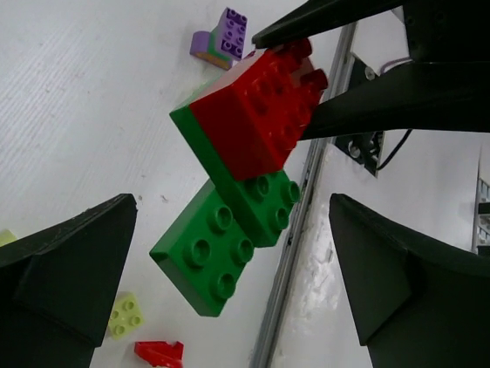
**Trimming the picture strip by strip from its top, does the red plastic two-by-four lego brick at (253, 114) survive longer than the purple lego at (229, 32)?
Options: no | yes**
yes

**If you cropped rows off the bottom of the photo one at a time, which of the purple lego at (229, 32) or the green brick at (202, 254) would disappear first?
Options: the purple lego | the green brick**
the green brick

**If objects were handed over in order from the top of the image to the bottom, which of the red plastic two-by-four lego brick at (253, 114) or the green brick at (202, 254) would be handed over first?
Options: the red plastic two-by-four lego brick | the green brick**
the red plastic two-by-four lego brick

